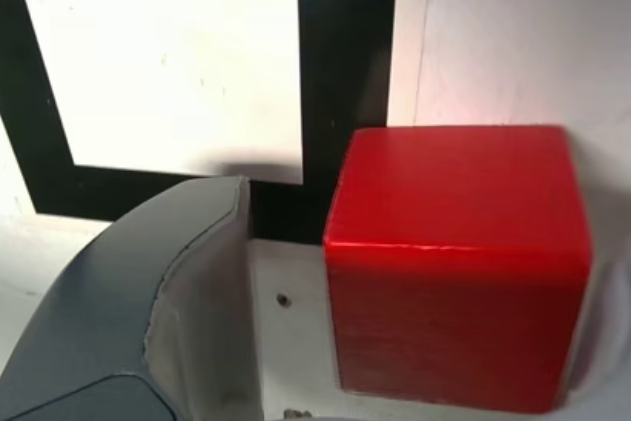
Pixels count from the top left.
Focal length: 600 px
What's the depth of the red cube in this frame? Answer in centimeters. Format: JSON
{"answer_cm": 9.3}
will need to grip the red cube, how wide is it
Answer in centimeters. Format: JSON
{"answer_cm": 3.9}
